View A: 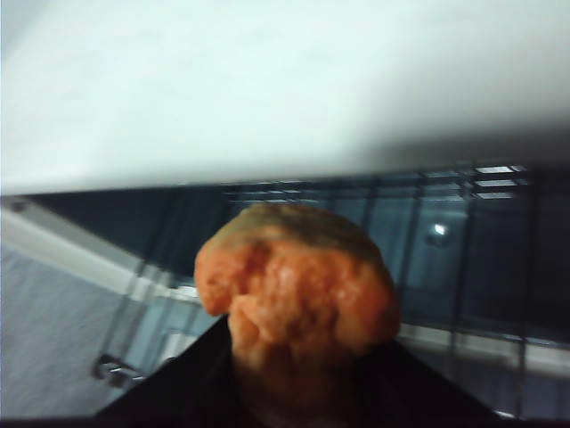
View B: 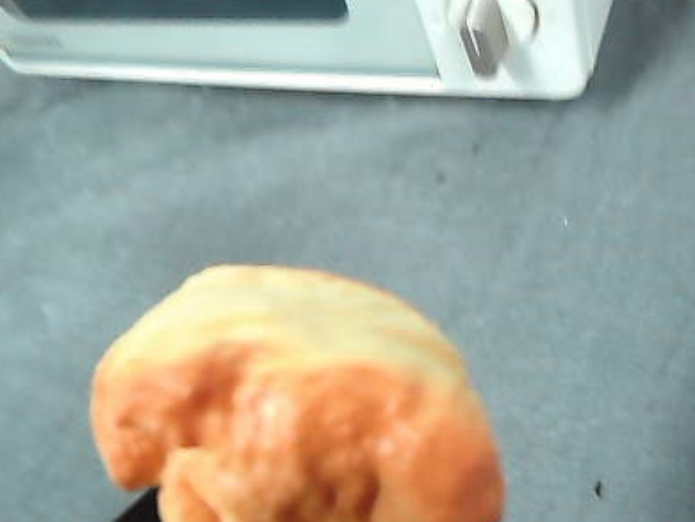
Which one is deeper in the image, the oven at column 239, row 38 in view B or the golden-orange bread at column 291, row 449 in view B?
the oven
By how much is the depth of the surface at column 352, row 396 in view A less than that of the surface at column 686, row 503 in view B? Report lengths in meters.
0.211 metres
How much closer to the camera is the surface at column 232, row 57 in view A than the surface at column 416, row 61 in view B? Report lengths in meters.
0.302 metres
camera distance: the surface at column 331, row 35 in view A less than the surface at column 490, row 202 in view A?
yes
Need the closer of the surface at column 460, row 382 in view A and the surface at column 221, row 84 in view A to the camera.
the surface at column 221, row 84 in view A
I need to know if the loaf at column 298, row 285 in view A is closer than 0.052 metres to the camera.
no
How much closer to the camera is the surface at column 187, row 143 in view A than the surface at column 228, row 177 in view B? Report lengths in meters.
0.373 metres
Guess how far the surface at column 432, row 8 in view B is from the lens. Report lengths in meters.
0.339 metres
